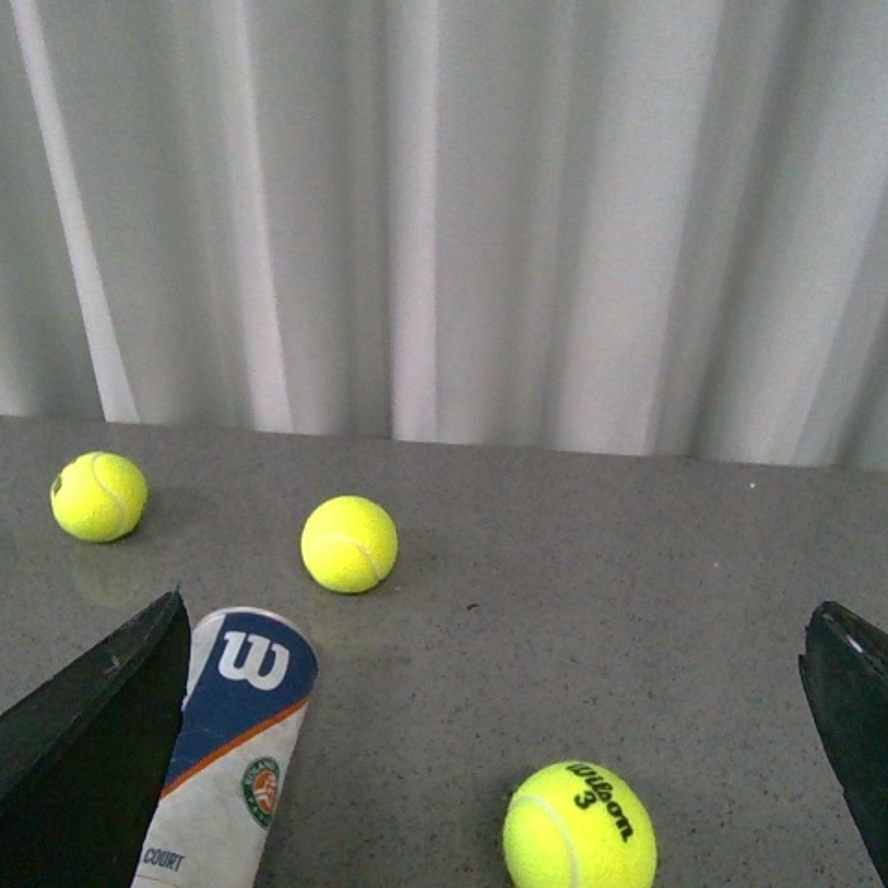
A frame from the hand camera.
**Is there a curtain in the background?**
Yes, a pale curtain hangs across the background.

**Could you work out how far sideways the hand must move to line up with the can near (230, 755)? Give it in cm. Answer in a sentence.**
The lateral move that lines the hand up with the can near (230, 755) is 9.8 cm left.

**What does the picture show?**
Three yellow-green tennis balls and a Wilson ball can sit on a speckled grey surface in front of a pale curtain, with dark gripper fingers at the edges.

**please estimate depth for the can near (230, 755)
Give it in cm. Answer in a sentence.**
The distance from the camera to the can near (230, 755) is 33.8 cm.

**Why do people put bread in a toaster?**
People toast bread to make it warm, crisp and browned.

